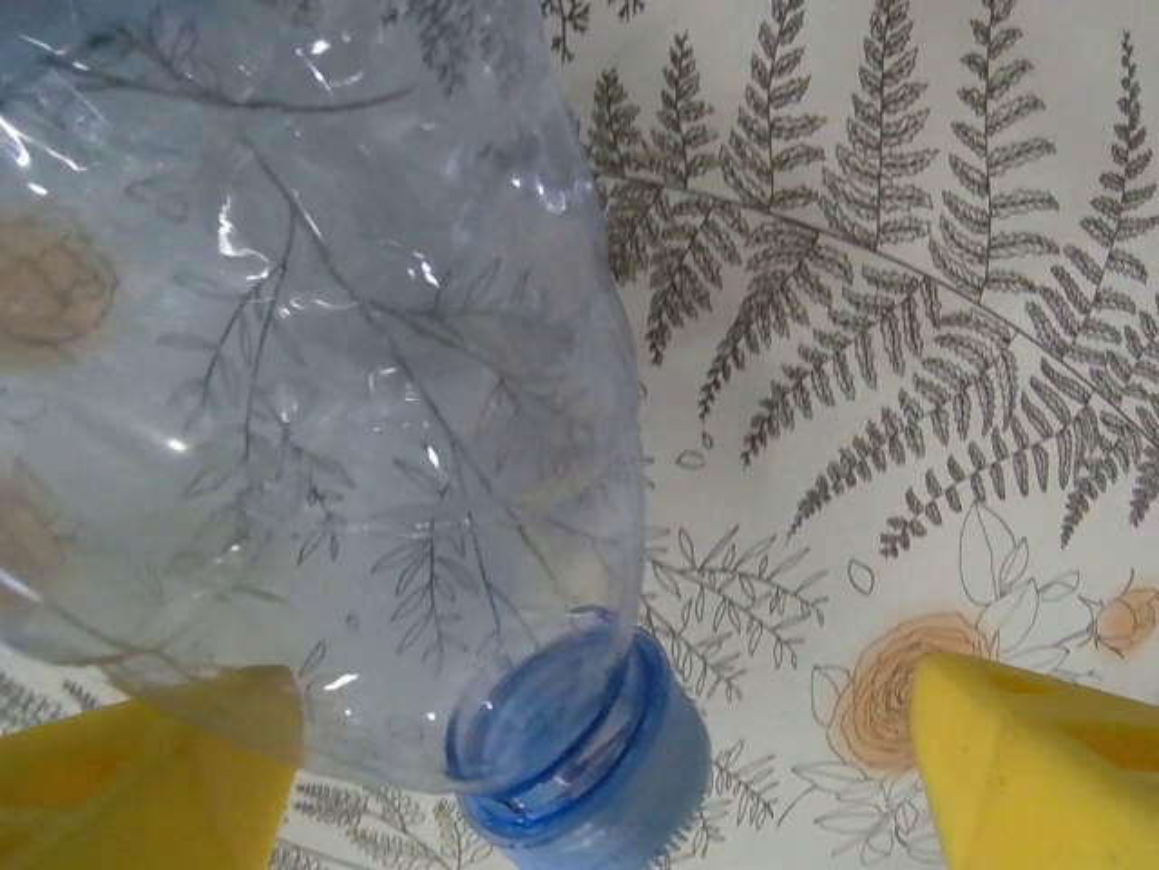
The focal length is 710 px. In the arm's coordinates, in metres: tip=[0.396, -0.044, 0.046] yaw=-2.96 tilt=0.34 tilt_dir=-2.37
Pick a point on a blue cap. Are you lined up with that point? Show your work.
Blue cap: at (580, 771)
Where the gripper would land: (596, 688)
Offset right in the image: about -0.004 m
Offset up in the image: about -0.008 m
Image right, in the arm's axes = (cos(yaw), sin(yaw)) = (cos(-2.96), sin(-2.96)) = (-0.984, -0.181)
Image up, in the arm's axes = (-sin(yaw), cos(yaw)) = (0.181, -0.984)
Move = offset right * image right + offset up * image up = -0.004 * (-0.984, -0.181) + (-0.008) * (0.181, -0.984) = (0.002, 0.009) m
Target = tip + move = (0.396, -0.044) + (0.002, 0.009) = (0.398, -0.035) m
Distance to move = sqrt(0.002^2 + 0.009^2) = 0.009 m
Lined up (within 0.02 m)? 0.009 < 0.02, so yes
